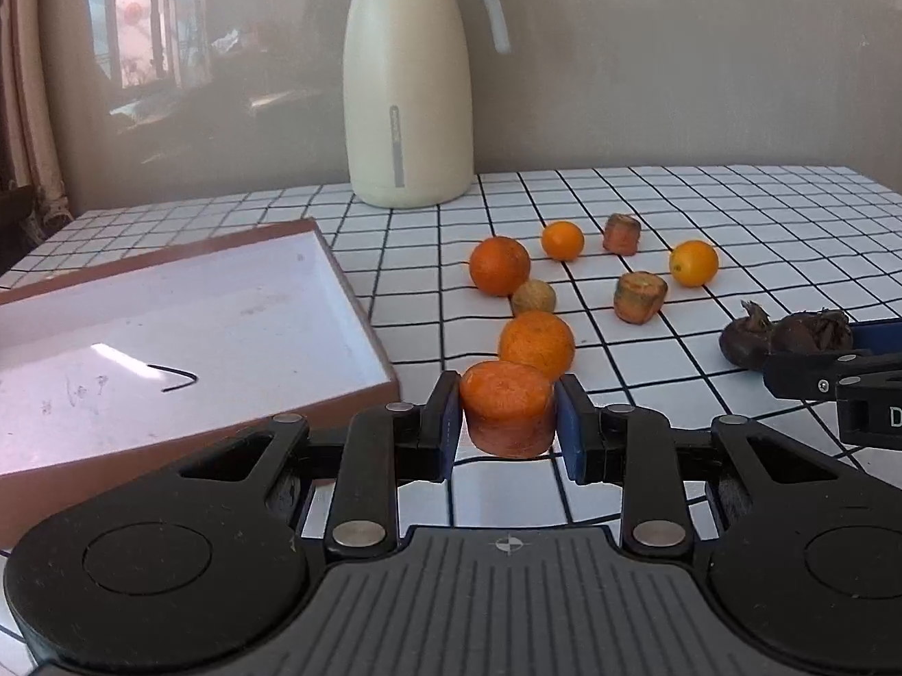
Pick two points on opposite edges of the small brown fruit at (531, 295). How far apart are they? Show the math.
Real size ≈ 2.8 cm
Edge pixels: (510, 298), (555, 293)
Size in the image = √((555 - 510)² + (298 - 293)²) = 45 px
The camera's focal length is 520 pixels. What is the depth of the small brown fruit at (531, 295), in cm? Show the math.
Depth = focal length · real size / size in the image = 520 · 2.8 / 45 = 32.4 cm
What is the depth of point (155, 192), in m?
0.585
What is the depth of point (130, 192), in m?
0.579
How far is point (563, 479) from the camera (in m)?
0.207
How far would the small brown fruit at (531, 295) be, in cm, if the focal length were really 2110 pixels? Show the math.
Depth = focal length · real size / size in the image = 2110 · 2.8 / 45 = 131.3 cm
